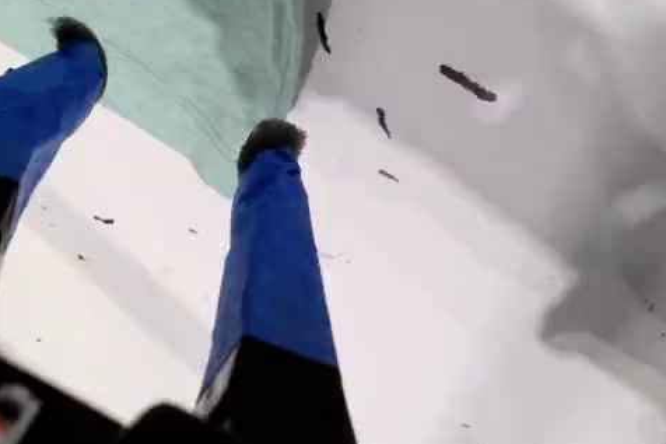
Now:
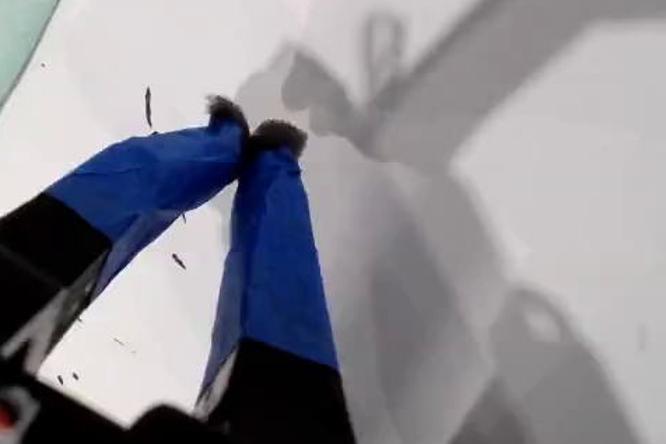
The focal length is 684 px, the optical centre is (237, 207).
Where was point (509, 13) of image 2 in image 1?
out of view
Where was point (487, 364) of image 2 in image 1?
out of view
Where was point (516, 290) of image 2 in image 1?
out of view
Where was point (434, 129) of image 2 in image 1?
out of view
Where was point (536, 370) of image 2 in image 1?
out of view
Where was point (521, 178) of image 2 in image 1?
out of view
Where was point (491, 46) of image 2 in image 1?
out of view
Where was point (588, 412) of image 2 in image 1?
out of view
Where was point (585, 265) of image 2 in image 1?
out of view
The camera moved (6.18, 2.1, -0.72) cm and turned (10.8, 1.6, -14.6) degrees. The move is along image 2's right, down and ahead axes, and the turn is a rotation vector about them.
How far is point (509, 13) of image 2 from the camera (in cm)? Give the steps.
In image 1: out of view, so can't triangulate
Depth ≈ 13.7 cm
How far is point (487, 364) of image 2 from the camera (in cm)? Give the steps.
In image 1: out of view, so can't triangulate
Depth ≈ 16.7 cm
